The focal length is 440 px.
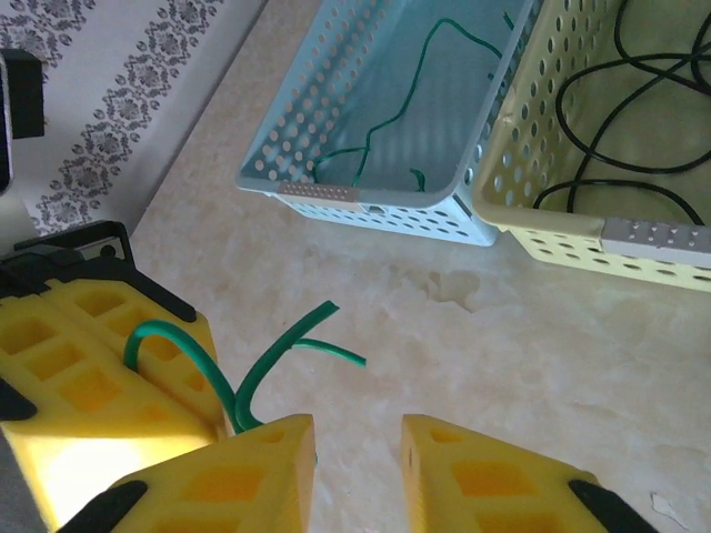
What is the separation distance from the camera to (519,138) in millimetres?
237

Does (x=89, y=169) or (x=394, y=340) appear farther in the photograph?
(x=89, y=169)

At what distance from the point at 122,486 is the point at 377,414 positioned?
250 mm

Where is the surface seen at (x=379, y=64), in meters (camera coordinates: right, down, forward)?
(0.024, -0.208, 0.438)

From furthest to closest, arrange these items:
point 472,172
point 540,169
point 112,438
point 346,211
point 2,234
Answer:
point 346,211, point 540,169, point 472,172, point 2,234, point 112,438

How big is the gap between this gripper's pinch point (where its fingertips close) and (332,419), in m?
0.235

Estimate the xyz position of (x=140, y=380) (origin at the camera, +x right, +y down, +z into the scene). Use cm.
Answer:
(-4.9, 2.5, 10.0)

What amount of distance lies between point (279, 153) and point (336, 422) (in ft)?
0.749

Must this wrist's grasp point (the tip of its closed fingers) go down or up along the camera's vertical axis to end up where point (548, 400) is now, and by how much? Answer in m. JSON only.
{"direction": "down", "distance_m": 0.036}

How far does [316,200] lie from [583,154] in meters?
0.176

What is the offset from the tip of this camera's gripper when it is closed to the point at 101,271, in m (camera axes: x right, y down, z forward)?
(-0.076, -0.035, 0.035)

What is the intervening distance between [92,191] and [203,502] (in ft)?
2.328

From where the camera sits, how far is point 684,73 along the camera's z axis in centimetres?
26.1

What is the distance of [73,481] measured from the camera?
0.087 m

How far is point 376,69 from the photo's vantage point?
0.438m

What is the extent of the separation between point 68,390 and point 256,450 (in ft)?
0.163

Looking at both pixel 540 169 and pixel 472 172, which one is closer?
pixel 472 172

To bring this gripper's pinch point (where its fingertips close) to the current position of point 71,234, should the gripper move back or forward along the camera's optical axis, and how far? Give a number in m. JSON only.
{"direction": "forward", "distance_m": 0.063}

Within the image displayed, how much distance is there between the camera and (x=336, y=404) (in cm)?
32.0

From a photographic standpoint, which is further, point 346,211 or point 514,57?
point 346,211

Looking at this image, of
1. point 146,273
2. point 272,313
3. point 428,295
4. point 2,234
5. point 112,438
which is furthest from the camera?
point 146,273

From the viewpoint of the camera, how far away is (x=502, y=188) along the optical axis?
0.765ft

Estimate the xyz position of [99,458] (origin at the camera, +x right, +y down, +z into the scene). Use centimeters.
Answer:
(-5.2, 3.8, 8.8)

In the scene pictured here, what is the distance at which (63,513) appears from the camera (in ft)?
0.292

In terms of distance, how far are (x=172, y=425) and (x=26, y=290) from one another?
0.062 metres

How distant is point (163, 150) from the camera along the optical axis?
70.0 centimetres

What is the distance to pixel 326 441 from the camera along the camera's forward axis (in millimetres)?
313
